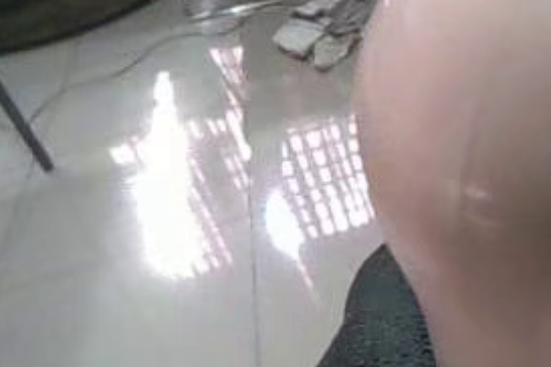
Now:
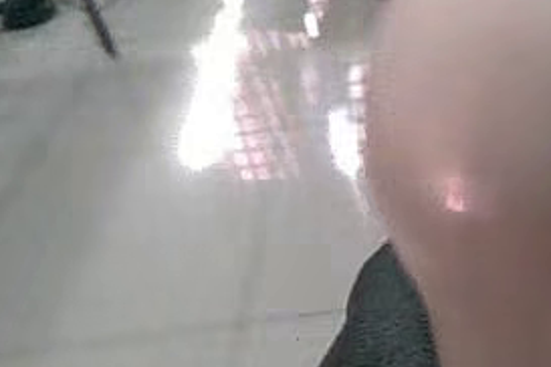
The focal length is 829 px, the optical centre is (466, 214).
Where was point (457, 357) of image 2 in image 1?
on the gripper
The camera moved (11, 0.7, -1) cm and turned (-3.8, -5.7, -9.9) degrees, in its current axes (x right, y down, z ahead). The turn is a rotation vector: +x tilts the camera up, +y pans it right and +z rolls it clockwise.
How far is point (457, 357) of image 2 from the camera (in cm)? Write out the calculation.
Same point in image 1: it moves with the camera, so can't triangulate
Estimated depth ≈ 6.0 cm
